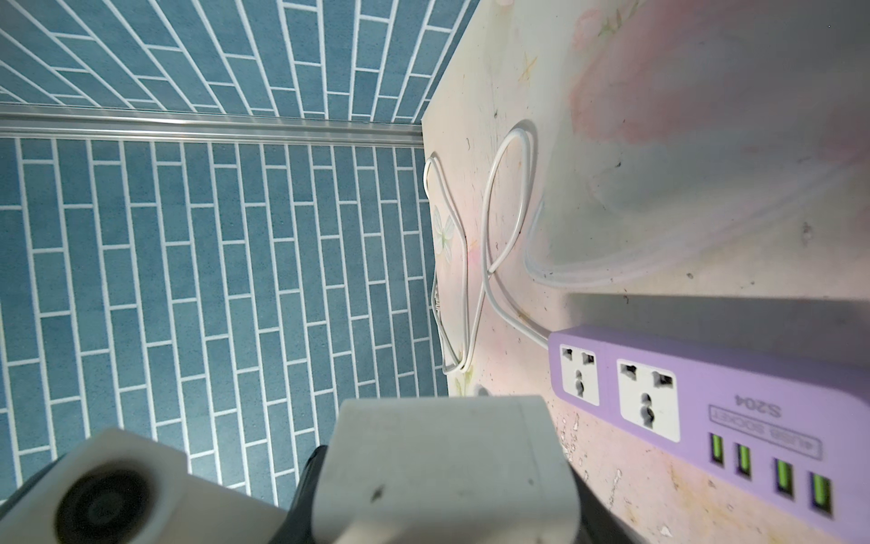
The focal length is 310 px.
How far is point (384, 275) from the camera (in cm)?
63.6
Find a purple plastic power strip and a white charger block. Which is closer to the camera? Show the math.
Purple plastic power strip: pixel (784, 406), depth ≈ 11.4 cm
White charger block: pixel (400, 478), depth ≈ 6.5 cm
Comparison: 6.5 < 11.4
Closer: white charger block
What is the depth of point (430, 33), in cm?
40.2
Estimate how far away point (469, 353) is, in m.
0.465
